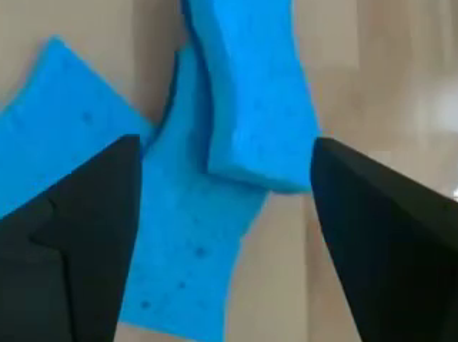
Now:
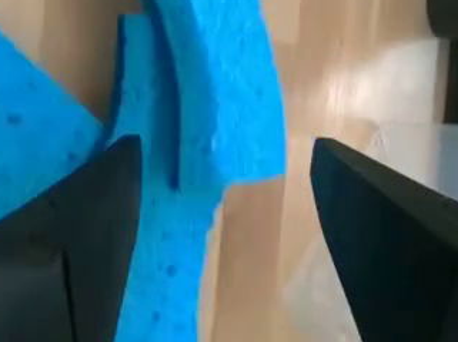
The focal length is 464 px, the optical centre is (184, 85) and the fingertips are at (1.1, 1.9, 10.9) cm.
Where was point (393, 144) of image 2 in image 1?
out of view
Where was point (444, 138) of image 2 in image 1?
out of view
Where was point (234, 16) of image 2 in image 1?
[264, 49]
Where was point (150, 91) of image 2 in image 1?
[192, 103]
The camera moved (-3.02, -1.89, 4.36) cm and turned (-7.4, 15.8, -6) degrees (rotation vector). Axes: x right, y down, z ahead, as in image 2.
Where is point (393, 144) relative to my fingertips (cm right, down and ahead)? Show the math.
Same point in image 1: out of view, so can't triangulate
Depth ≈ 28.9 cm
Right of the camera = (x − centre x) × depth ÷ focal length = (393 − 184) × 28.9 ÷ 464 = 13.0 cm
Down from the camera = (y − centre y) × depth ÷ focal length = (144 − 85) × 28.9 ÷ 464 = 3.7 cm
From the fingertips = (right, down, depth) − fingertips = (13.0, 3.7, 28.9) − (1.1, 1.9, 10.9) = (11.9, 1.8, 18.0) cm
Would closing now pinch that exact spot? no
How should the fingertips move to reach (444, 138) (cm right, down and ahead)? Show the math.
Same point in image 1: out of view, so can't triangulate
Depth ≈ 27.1 cm
Right of the camera ≈ 15.4 cm
Down from the camera ≈ 3.1 cm
From the fingertips = (right, down, depth) − fingertips = (15.4, 3.1, 27.1) − (1.1, 1.9, 10.9) = (14.3, 1.2, 16.2) cm
Would closing now pinch that exact spot? no
